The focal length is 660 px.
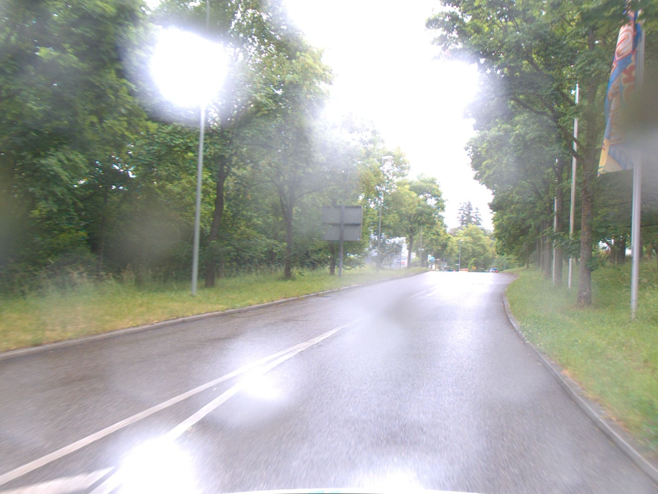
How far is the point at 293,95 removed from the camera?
71.5ft

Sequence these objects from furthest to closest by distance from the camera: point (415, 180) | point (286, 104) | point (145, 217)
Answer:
point (415, 180)
point (145, 217)
point (286, 104)

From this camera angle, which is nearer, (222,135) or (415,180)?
(222,135)

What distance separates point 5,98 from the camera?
13.0 metres

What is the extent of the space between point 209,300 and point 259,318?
2.73 meters

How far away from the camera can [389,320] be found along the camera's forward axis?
15.7 meters

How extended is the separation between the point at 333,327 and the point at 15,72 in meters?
7.30

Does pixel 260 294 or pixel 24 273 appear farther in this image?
pixel 24 273

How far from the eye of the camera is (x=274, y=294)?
22086mm

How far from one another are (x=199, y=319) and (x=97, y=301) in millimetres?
2822

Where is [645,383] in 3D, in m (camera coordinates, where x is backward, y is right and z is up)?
(-6.65, 3.16, -1.30)

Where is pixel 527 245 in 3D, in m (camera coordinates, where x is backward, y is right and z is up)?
(-67.56, 20.17, 0.11)

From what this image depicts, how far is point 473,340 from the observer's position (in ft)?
39.2

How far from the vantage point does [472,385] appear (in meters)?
7.75

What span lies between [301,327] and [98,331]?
432 cm

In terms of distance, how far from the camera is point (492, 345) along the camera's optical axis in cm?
1117

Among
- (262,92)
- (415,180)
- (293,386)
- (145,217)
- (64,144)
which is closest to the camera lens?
(293,386)

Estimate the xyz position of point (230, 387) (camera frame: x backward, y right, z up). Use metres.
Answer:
(-7.26, -1.08, -1.46)

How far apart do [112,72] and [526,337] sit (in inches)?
364

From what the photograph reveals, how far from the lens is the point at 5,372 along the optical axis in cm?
826

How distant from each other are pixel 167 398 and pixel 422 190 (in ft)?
228

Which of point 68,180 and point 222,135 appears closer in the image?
point 68,180

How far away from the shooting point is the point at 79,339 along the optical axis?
429 inches
